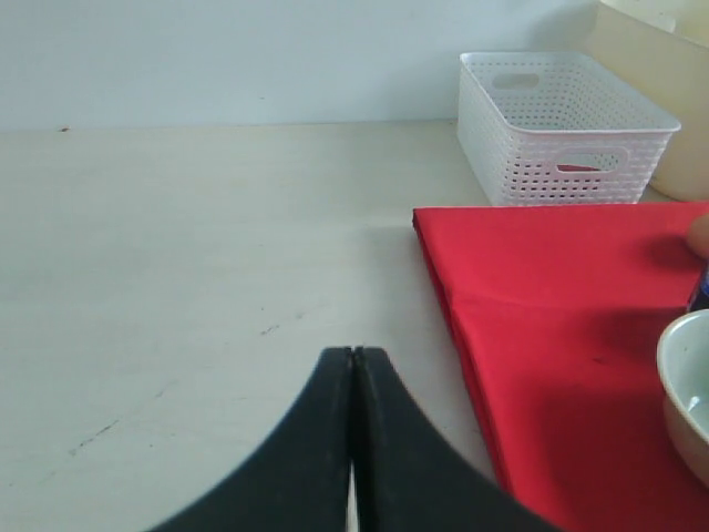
> To get the egg at pixel <698, 235> more centred, should the arm rotate the camera a bit left?
no
> Which way should a virtual pan shift the view, right or left, so that the white perforated basket at pixel <555, 160> drifts toward the edge?
left
> What sign is the red cloth at pixel <559, 298>'s horizontal offset from centre if rightward counts as positive, negative or positive?
positive
> Suppose the red cloth at pixel <559, 298> moved straight down the image without any sideways drift. Would it end up in the right half of the frame?
yes
> Which direction, right or left, would a camera pan that heads away from the egg at pixel <698, 235>?
left
